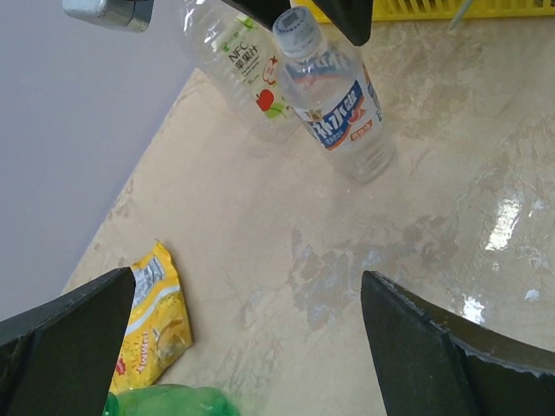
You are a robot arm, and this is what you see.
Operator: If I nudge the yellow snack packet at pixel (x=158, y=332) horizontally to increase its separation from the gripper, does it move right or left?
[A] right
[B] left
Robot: B
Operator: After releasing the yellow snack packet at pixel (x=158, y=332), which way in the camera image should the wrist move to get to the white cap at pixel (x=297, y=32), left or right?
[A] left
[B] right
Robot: B
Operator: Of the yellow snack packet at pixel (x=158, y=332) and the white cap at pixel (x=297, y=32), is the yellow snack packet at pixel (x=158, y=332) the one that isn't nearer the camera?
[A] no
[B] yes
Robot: B
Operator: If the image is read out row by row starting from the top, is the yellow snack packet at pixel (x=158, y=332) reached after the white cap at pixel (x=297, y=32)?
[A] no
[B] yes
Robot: B
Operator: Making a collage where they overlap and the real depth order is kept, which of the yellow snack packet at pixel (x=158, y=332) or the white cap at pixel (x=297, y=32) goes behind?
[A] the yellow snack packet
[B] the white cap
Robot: A
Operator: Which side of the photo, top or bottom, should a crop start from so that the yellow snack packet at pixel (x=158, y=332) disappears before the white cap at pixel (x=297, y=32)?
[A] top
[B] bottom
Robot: B
